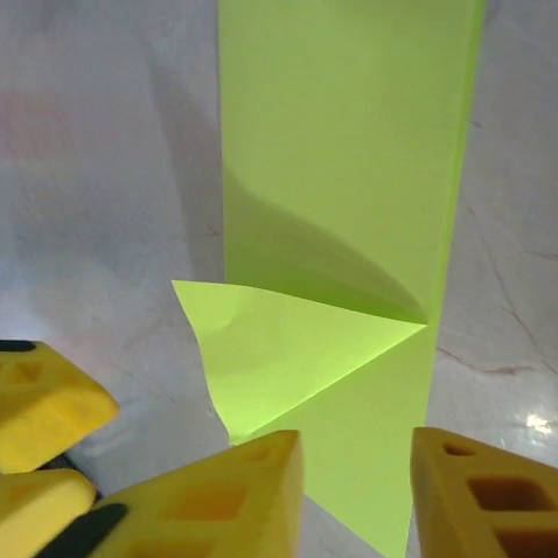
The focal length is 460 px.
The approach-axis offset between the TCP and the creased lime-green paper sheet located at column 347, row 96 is 3 inches.
